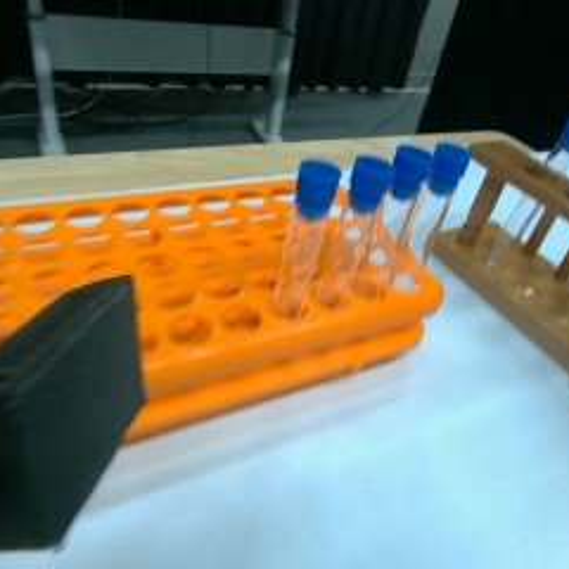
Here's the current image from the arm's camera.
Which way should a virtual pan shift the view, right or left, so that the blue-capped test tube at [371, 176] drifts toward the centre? Right.
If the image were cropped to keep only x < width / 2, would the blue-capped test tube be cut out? Yes.
